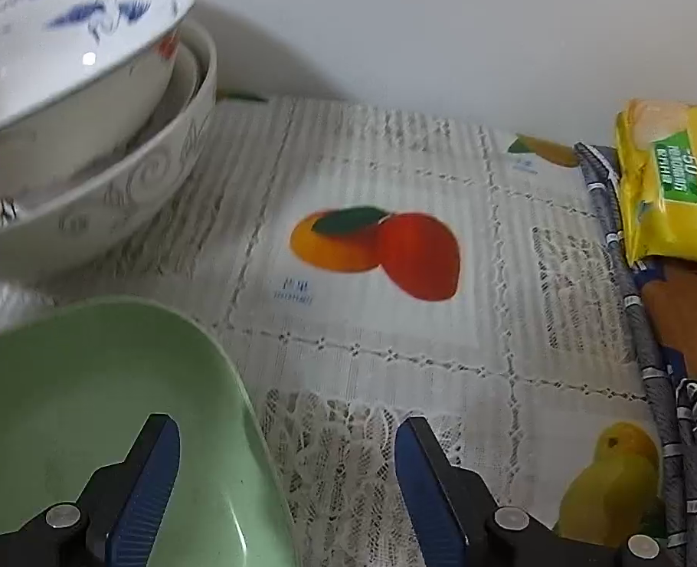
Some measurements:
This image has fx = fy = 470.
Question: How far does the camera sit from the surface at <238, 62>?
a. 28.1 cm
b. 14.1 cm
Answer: a

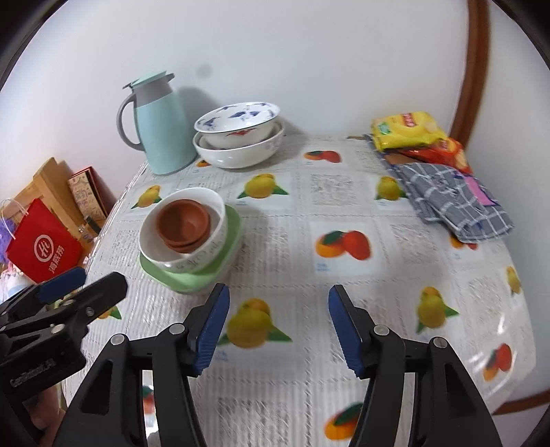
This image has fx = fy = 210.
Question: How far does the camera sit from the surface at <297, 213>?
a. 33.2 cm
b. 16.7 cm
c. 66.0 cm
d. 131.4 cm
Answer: a

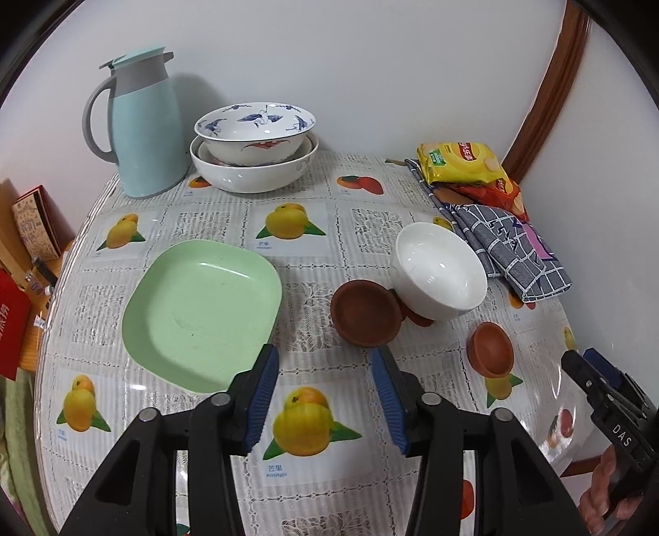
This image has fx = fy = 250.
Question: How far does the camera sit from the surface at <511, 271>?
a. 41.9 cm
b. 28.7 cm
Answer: b

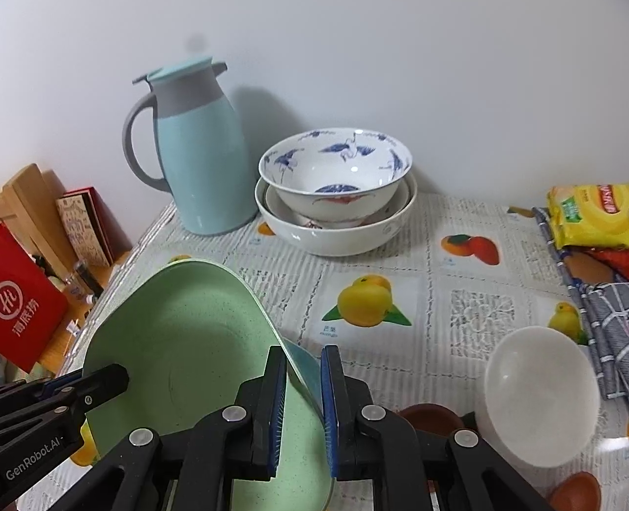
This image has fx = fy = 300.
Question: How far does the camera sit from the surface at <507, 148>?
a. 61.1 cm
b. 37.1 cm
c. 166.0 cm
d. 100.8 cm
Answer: b

